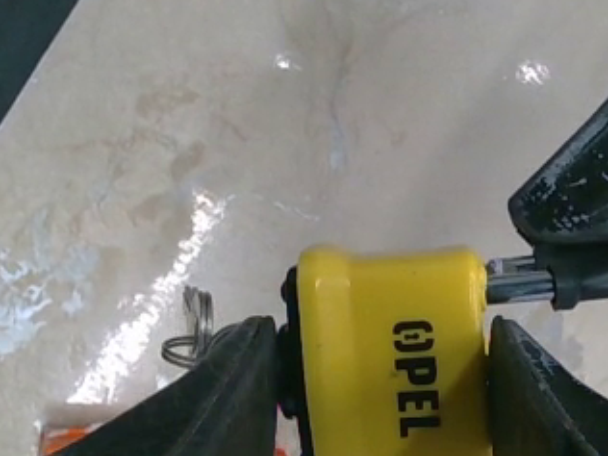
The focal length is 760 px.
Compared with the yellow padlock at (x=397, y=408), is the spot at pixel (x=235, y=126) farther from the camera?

Yes

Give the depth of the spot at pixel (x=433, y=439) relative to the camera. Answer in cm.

13.9 centimetres

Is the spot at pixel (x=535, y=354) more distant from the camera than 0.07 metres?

Yes

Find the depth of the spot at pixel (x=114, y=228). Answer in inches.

12.4 inches

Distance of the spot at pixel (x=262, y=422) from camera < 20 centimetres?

Yes

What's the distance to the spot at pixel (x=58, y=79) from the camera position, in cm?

30.5 centimetres

